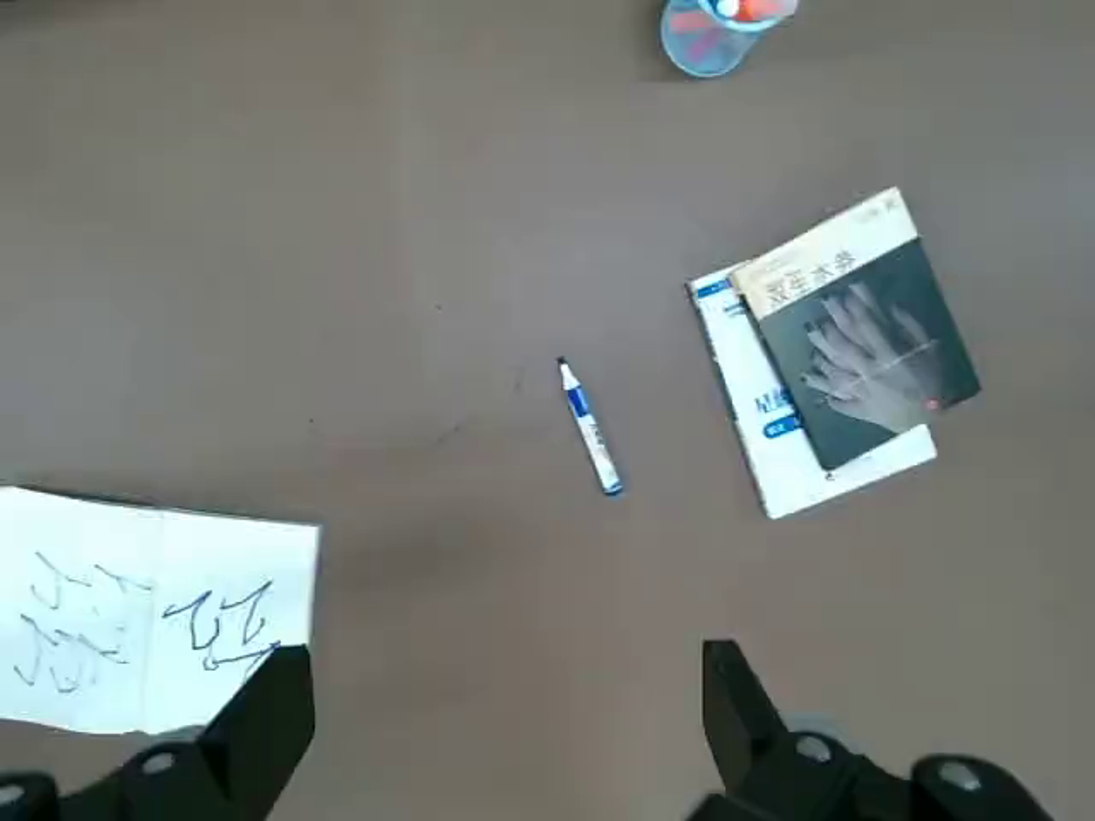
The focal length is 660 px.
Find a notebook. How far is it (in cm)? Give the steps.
Pixel: (846, 300)
Edges: (814, 230), (907, 430)
Size in pixels = √((907 - 814)² + (430 - 230)²) = 221 px
Physical size ≈ 20.4 cm
Depth = focal length · physical size / size in pixels = 660 · 20.4 / 221 = 60.9 cm
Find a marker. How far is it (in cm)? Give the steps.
Pixel: (579, 406)
Edges: (560, 357), (615, 494)
Size in pixels = √((615 - 560)² + (494 - 357)²) = 148 px
Physical size ≈ 13.7 cm
Depth = focal length · physical size / size in pixels = 660 · 13.7 / 148 = 61.1 cm
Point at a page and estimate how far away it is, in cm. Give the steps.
Pixel: (77, 573)
Edges: (60, 725), (81, 502)
Size in pixels = √((81 - 60)² + (725 - 502)²) = 224 px
Physical size ≈ 21.2 cm
Depth = focal length · physical size / size in pixels = 660 · 21.2 / 224 = 62.5 cm
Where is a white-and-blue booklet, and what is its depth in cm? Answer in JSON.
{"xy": [793, 483], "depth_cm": 62.6}
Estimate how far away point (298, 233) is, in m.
0.59
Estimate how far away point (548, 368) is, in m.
0.61
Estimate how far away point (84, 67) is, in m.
0.57
